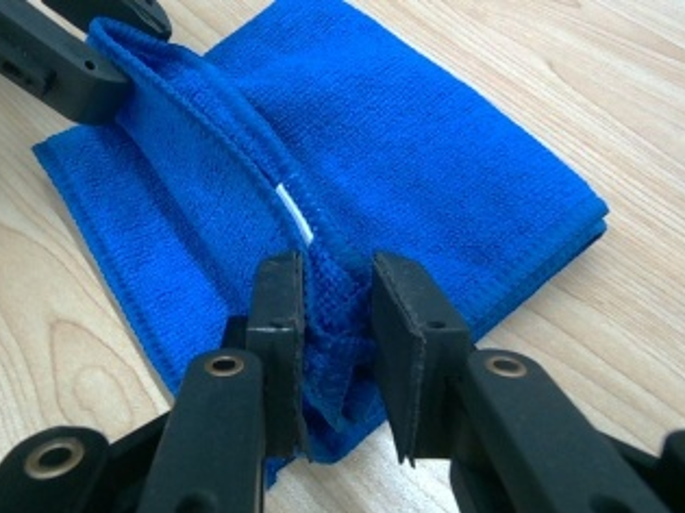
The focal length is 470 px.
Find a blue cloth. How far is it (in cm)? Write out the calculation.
Position in the image: (303, 142)
Edges: (129, 317), (425, 61)
Size in the image = √((425 − 129)² + (317 − 61)²) = 391 px
True size ≈ 13.5 cm
Depth = focal length × true size / size in the image = 470 × 13.5 / 391 = 16.2 cm
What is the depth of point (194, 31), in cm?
23.0
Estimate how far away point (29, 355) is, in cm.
14.5
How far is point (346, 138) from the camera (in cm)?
16.2
